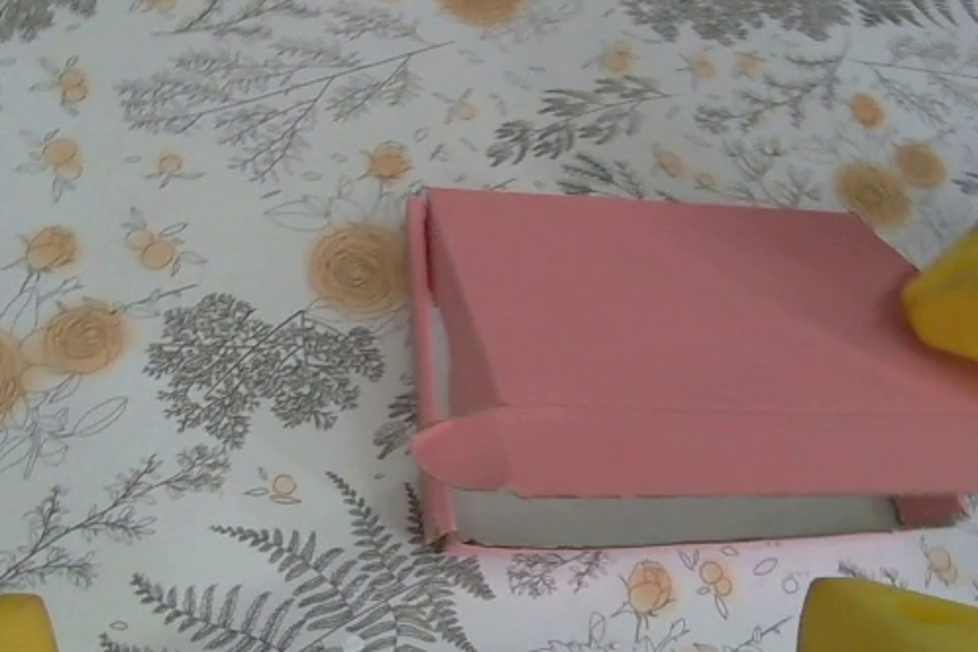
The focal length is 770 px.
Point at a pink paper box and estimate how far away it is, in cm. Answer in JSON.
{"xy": [700, 356], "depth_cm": 22.6}
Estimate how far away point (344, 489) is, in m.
0.271
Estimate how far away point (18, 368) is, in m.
0.267
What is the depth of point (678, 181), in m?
0.355
